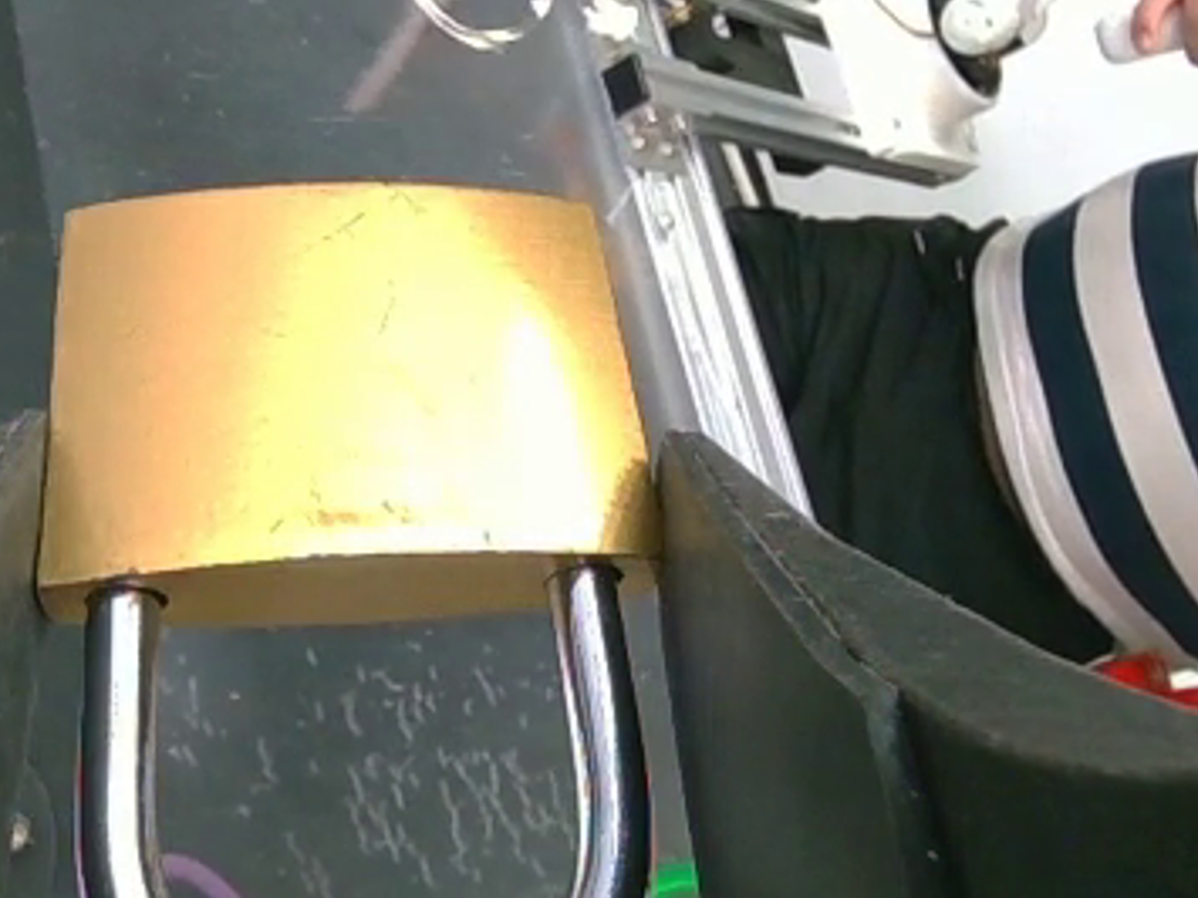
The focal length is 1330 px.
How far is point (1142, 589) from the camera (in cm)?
88.8
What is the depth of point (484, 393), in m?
0.139
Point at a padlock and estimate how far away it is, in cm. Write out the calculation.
Location: (342, 400)
Edge pixels: (86, 638), (622, 638)
Apparent size = 622 - 86 = 536 px
Physical size: about 5.5 cm
Distance from the camera = focal length * physical size / apparent size = 1330 * 5.5 / 536 = 13.6 cm
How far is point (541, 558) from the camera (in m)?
0.135
